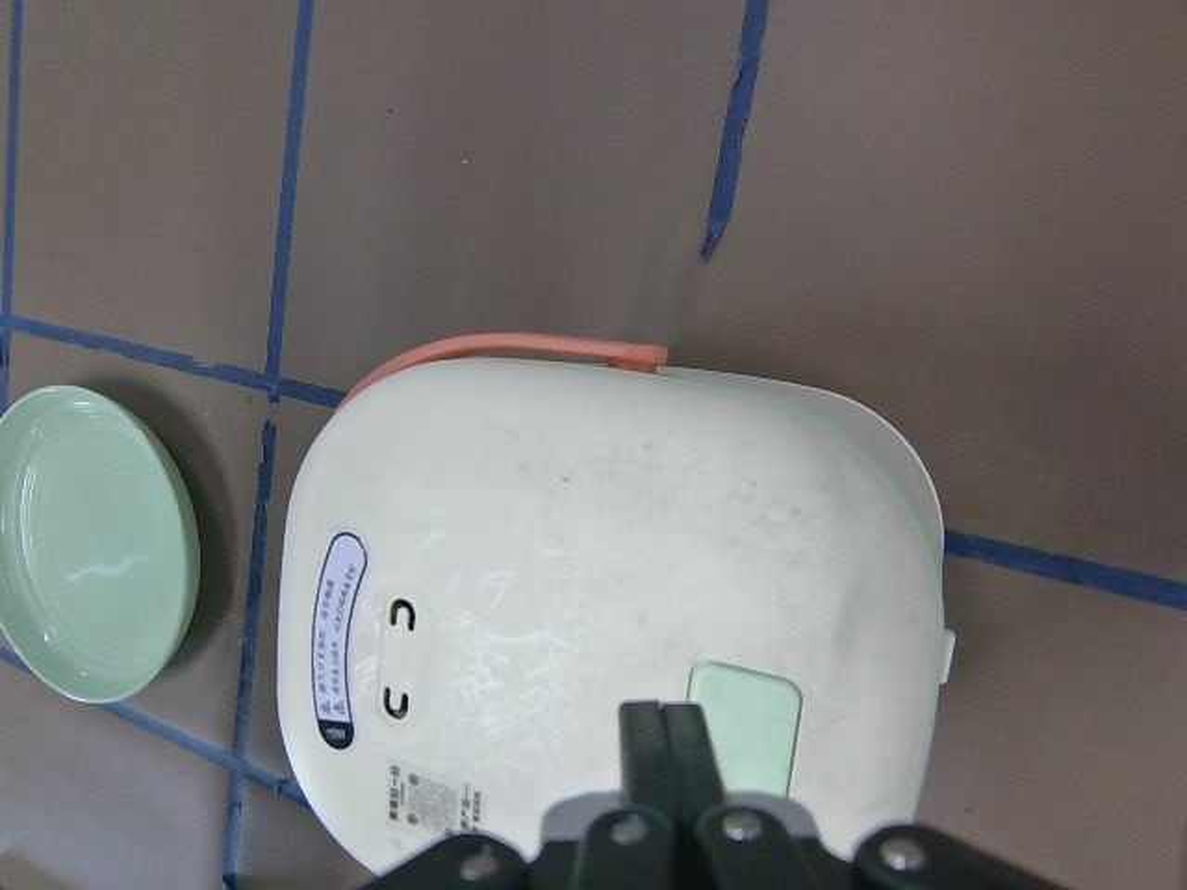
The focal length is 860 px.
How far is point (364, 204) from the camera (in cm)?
44.8
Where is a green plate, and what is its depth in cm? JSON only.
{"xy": [97, 514], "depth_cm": 54.9}
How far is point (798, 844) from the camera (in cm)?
11.2
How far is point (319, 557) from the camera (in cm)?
24.1
